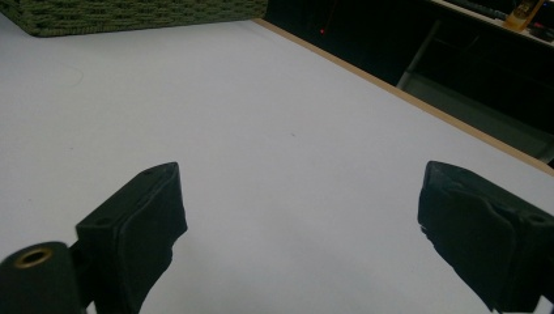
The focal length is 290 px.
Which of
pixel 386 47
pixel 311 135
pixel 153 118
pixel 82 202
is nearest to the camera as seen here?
pixel 82 202

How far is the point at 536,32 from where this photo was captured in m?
1.03

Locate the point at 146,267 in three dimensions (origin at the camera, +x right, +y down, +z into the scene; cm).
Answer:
(-3.2, 2.7, 7.0)

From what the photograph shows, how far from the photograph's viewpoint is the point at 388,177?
0.26 metres

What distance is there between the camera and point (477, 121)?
1.51 meters

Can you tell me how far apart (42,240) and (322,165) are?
19.3 cm

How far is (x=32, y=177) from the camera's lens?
0.17 meters

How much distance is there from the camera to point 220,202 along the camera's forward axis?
0.19 m

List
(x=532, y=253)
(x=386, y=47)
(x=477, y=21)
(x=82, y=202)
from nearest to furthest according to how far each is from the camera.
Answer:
1. (x=532, y=253)
2. (x=82, y=202)
3. (x=477, y=21)
4. (x=386, y=47)

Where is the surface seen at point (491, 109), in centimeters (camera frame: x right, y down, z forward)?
(111.3, -24.5, 145.6)

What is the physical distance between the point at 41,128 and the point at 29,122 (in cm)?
1.0

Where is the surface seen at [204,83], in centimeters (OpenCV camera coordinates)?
(-7.7, -7.8, 30.2)

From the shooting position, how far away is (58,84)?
236 mm

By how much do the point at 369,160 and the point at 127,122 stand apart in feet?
0.71

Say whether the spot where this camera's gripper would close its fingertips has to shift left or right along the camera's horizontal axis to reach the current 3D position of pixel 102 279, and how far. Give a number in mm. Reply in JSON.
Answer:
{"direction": "left", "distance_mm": 47}

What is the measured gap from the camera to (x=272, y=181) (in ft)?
0.71

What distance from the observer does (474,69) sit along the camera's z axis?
1425mm

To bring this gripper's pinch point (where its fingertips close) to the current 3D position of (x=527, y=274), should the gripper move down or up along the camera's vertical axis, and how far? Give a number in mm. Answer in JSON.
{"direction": "down", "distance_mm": 19}

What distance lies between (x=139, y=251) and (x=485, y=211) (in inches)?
3.28

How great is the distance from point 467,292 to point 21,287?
9.02 inches

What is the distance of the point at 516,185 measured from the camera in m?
0.32

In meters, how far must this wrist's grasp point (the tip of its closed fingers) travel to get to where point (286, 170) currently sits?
0.12

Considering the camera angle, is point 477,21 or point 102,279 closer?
point 102,279

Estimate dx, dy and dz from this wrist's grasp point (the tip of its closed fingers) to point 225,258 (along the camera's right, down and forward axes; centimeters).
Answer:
(-3.8, 5.0, 4.7)

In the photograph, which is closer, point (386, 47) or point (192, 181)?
point (192, 181)

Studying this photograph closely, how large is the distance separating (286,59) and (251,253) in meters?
0.32

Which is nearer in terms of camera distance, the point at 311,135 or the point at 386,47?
the point at 311,135
